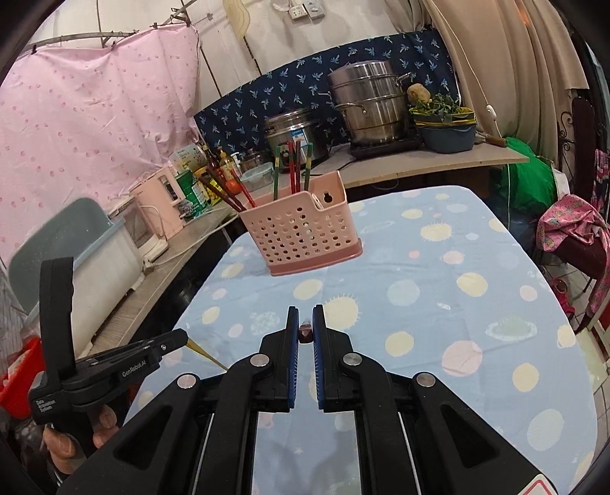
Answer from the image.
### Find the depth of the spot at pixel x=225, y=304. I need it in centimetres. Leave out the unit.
44.3

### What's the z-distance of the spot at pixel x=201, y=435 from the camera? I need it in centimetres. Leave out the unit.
5.3

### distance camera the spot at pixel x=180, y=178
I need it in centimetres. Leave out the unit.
82.6

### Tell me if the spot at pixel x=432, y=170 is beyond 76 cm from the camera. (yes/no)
no

